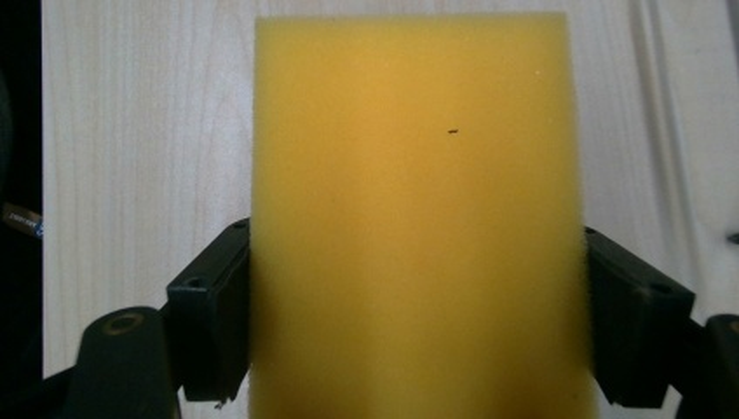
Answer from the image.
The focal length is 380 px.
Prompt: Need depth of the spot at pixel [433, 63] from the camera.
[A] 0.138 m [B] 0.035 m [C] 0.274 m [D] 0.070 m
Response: D

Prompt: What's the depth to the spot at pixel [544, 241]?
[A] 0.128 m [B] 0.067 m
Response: B

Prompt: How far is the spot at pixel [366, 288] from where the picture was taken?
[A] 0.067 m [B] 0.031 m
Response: A

